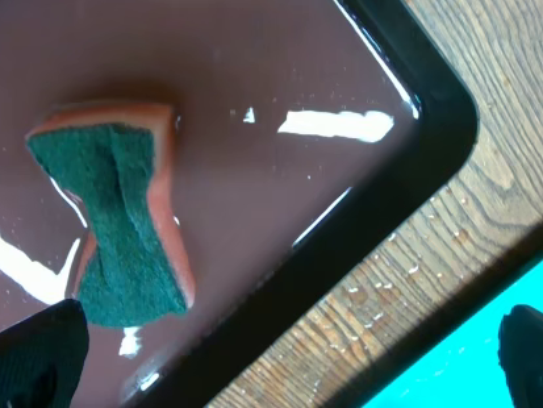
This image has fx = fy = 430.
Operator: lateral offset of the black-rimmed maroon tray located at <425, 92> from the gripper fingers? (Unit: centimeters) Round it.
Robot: right by 6
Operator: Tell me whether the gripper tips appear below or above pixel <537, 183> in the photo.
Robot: below
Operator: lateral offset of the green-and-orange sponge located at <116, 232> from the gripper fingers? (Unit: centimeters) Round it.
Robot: left by 7
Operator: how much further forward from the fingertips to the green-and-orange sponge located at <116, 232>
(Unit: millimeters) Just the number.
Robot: 70
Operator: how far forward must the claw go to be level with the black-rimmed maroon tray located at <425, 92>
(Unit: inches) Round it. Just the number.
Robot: 5
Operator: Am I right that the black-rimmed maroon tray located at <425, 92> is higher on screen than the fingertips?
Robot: yes
